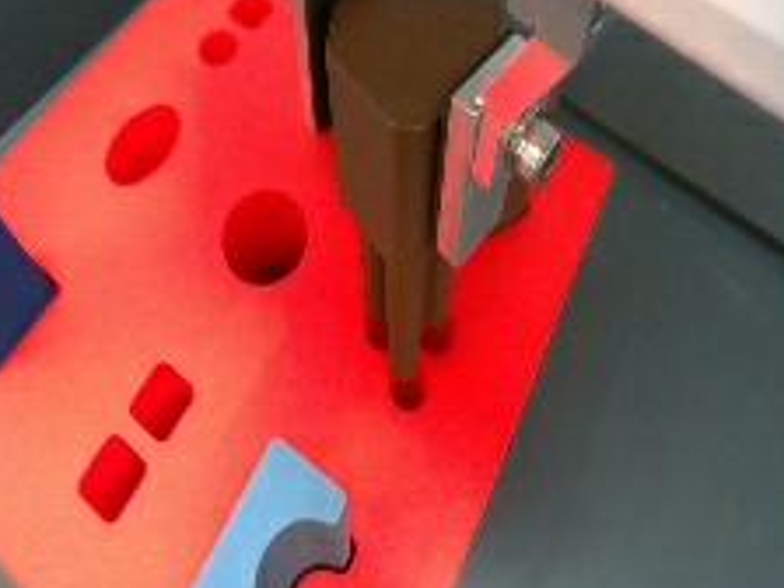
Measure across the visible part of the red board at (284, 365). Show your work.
True size ~ 18.1 cm
Edges: (53, 275), (503, 451)
Size in pixels = sqrt((503 - 53)**2 + (451 - 275)**2) = 483 px
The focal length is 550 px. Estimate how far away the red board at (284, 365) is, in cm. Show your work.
Depth = focal length * true size / size in pixels = 550 * 18.1 / 483 = 20.6 cm
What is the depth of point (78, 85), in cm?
25.7
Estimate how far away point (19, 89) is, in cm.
30.8
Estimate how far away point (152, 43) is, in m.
0.27
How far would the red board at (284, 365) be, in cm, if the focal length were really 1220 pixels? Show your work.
Depth = focal length * true size / size in pixels = 1220 * 18.1 / 483 = 45.7 cm
